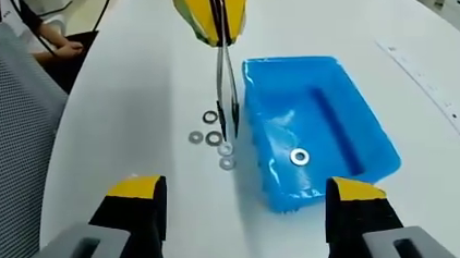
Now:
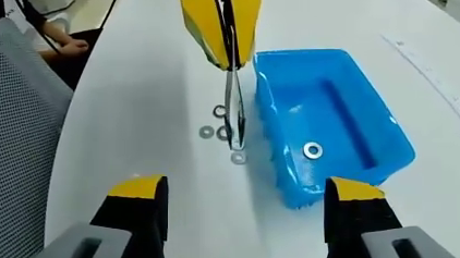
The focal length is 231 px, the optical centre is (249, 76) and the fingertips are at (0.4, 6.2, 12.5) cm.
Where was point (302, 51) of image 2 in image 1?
[293, 58]
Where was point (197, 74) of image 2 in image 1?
[187, 82]
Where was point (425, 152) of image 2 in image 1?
[415, 159]
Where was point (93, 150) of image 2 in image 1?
[87, 154]
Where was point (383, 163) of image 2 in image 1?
[369, 170]
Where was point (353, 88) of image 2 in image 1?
[342, 96]
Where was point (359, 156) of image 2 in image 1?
[346, 162]
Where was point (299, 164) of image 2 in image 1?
[285, 170]
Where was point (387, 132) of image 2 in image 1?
[374, 139]
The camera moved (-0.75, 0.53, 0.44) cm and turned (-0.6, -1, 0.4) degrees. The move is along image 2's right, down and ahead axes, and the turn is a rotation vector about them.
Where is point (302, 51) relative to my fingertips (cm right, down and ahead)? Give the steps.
Match in image 1: (293, 58)
Lens distortion: small
With the camera's turn undone = (293, 58) rotated by (0.6, 1, -0.4) degrees = (297, 55)
Parallax in x = 297 − 302 = -5 px, too small to triangulate
Depth by eye ≈ 27.1 cm
Right of the camera ≈ 6.4 cm
Down from the camera ≈ -3.0 cm
Offset = (right, down, depth) − fingertips = (6.4, -3.0, 27.1) − (0.4, 6.2, 12.5) = (6.0, -9.2, 14.6) cm
Would the fingertips close on that exact spot? no
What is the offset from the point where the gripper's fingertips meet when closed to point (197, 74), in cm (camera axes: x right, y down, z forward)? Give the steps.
Match in image 1: (187, 82)
Lens distortion: small
With the camera's turn undone = (187, 82) rotated by (0.6, 1, -0.4) degrees = (191, 80)
Parallax in x = 191 − 197 = -6 px, too small to triangulate
Depth by eye ≈ 30.9 cm
Right of the camera = (x − centre x) × depth / focal length = (197 − 249) × 30.9 / 231 = -7.0 cm
Down from the camera = (y − centre y) × depth / focal length = (74 − 76) × 30.9 / 231 = -0.3 cm
Offset = (right, down, depth) − fingertips = (-7.0, -0.3, 30.9) − (0.4, 6.2, 12.5) = (-7.4, -6.5, 18.4) cm
Would the fingertips close on that exact spot? no
